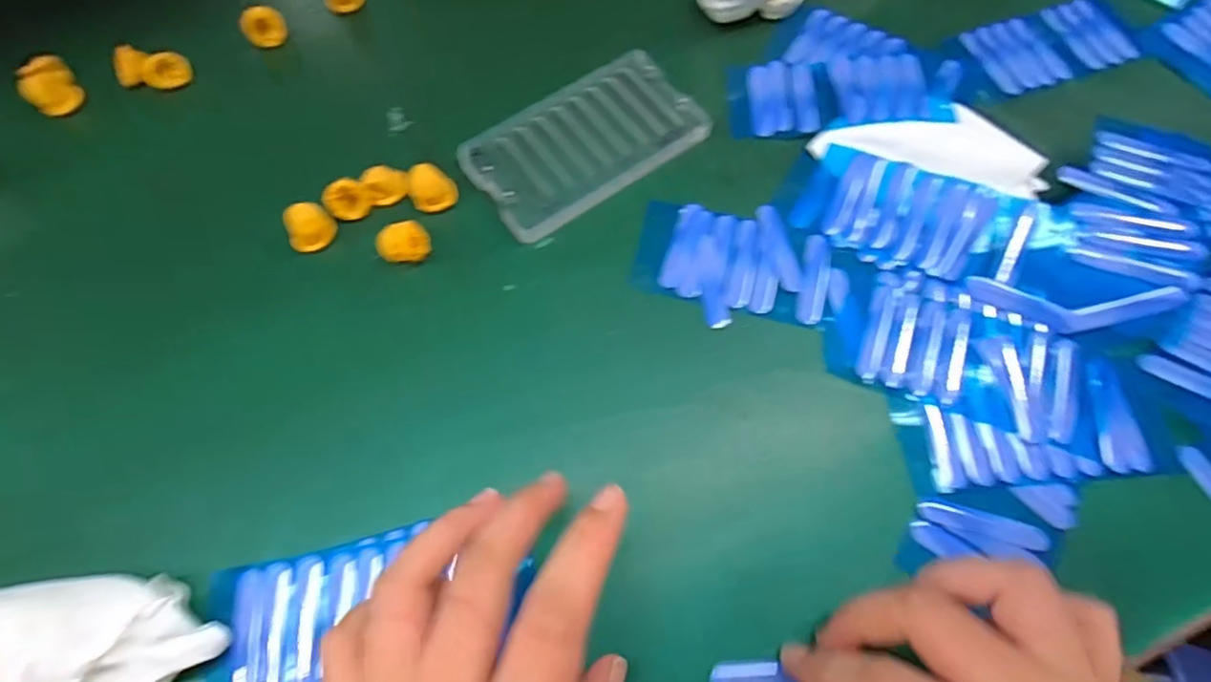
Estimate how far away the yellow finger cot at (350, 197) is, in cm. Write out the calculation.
Endpoints: (321, 199), (371, 200)
Physical span ≈ 2.6 cm
Apparent span = √((371 − 321)² + (200 − 199)²) = 50 px
Focal length ≈ 580 px
Distance = focal length × physical span ÷ apparent span = 580 × 2.6 ÷ 50 = 30.2 cm
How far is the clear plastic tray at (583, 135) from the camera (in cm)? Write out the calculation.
Endpoints: (499, 217), (692, 98)
Physical span ≈ 12.3 cm
Apparent span = √((692 − 499)² + (217 − 98)²) = 227 px
Distance = focal length × physical span ÷ apparent span = 580 × 12.3 ÷ 227 = 31.4 cm
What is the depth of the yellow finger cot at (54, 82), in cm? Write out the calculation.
Endpoints: (28, 59), (71, 114)
Physical span ≈ 4.1 cm
Apparent span = √((71 − 28)² + (114 − 59)²) = 70 px
Distance = focal length × physical span ÷ apparent span = 580 × 4.1 ÷ 70 = 34.0 cm
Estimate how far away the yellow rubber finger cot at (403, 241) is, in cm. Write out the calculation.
Endpoints: (375, 241), (431, 241)
Physical span ≈ 2.8 cm
Apparent span = 431 − 375 = 56 px
Distance = focal length × physical span ÷ apparent span = 580 × 2.8 ÷ 56 = 29.0 cm
